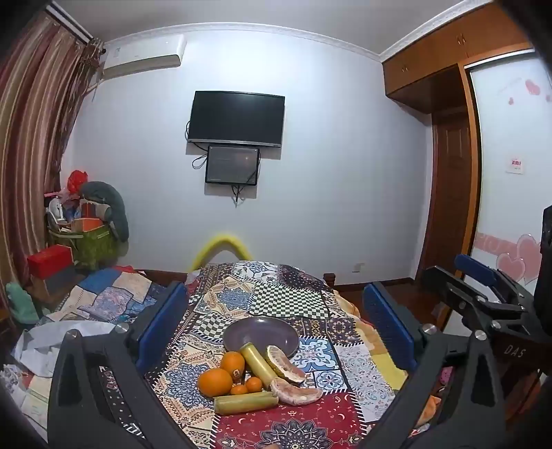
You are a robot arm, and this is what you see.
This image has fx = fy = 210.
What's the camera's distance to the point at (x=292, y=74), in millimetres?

I'd say 1507 millimetres.

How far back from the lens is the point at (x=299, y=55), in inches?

Depth: 58.1 inches.

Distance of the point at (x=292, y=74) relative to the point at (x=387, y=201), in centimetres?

~147.8 centimetres

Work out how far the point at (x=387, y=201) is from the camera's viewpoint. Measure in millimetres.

Somewhere near 1872 millimetres.

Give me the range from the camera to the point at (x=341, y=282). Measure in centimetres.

It's about 196.0 centimetres away.

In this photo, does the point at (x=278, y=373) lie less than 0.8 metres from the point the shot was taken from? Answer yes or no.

yes

